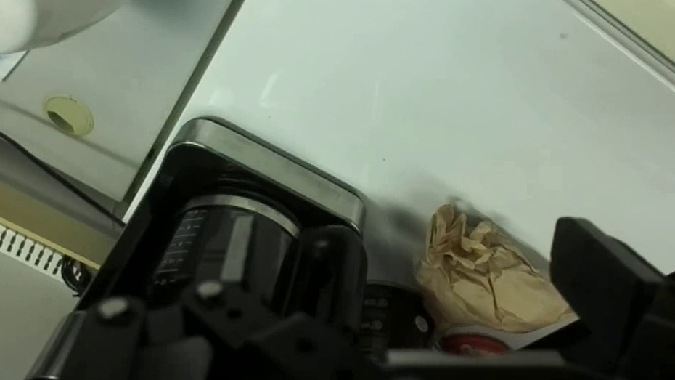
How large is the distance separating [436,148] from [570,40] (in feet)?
0.445

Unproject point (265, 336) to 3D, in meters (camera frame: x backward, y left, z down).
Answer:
(-0.094, 0.013, 0.026)

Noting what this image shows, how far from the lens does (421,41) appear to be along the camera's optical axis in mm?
417

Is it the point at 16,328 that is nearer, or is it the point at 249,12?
the point at 249,12

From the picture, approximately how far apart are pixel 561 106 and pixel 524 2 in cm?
9.6

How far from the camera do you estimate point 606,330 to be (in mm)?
138

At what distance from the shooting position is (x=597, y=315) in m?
0.142

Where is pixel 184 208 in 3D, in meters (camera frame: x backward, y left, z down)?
(-0.462, 0.135, 0.017)

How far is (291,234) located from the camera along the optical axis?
18.09 inches

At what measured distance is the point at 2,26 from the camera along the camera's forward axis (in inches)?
14.02

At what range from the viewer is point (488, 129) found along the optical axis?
46.1 cm

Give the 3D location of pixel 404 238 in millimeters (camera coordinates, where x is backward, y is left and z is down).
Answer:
(-555, -68, 50)

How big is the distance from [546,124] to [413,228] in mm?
164

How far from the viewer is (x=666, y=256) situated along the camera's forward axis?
1.737 feet

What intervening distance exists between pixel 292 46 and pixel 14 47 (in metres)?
0.205

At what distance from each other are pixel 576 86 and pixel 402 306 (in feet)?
0.919

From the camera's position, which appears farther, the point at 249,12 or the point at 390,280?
the point at 390,280

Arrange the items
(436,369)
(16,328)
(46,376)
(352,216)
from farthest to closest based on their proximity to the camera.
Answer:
(16,328) → (352,216) → (46,376) → (436,369)

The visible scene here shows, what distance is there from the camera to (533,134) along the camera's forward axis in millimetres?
459

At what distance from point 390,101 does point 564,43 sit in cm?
13.7

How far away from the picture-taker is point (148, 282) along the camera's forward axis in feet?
1.339

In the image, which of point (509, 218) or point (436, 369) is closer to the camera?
point (436, 369)

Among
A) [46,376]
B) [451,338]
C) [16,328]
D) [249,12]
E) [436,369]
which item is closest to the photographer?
[436,369]
